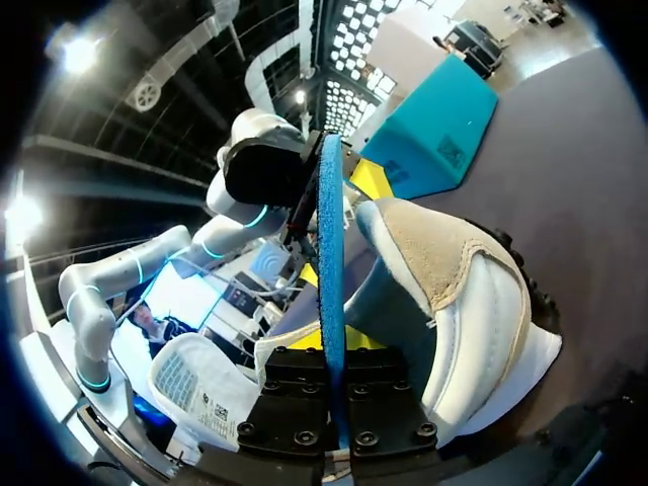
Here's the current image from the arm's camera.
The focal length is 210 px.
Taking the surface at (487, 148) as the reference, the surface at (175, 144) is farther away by 326.1 cm.
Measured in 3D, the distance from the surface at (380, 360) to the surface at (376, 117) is 702.1 cm.
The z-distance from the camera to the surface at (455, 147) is 25.7 cm.
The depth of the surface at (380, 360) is 7.6 cm.
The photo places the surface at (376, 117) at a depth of 564.7 cm.
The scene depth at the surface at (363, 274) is 38.8 cm.
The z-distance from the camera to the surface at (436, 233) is 6.9 cm.
